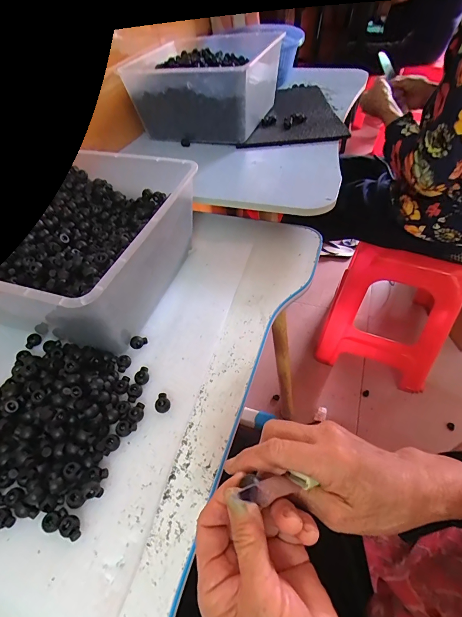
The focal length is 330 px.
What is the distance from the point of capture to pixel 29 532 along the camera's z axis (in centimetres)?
31.4

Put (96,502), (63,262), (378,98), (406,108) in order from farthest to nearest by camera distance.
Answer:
1. (406,108)
2. (378,98)
3. (63,262)
4. (96,502)

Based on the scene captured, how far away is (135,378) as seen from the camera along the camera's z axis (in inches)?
16.09

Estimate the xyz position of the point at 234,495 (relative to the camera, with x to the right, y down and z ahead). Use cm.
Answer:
(0.3, 12.5, 22.1)

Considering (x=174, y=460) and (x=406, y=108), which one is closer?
(x=174, y=460)

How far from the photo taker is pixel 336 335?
1.046 meters

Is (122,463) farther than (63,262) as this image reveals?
No

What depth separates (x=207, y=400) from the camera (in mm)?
404

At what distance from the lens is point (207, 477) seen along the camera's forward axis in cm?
34.7

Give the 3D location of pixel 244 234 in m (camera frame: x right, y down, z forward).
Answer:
(0.026, -0.137, 0.609)

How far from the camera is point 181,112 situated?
70.6 centimetres

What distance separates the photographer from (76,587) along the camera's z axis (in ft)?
0.956

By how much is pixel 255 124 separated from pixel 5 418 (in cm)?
73.0

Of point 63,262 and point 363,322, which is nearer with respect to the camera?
point 63,262

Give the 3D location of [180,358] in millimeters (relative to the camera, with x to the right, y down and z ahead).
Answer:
(-67, 66, 434)

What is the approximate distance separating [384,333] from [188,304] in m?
1.048

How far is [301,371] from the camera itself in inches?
46.96

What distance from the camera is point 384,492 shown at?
224 millimetres

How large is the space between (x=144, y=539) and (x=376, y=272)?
77.8cm

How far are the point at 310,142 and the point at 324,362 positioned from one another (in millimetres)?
724

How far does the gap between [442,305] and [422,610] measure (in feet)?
2.458

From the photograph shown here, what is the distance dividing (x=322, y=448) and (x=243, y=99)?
2.192 ft

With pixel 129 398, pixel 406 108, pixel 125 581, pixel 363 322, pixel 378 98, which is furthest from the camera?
pixel 363 322
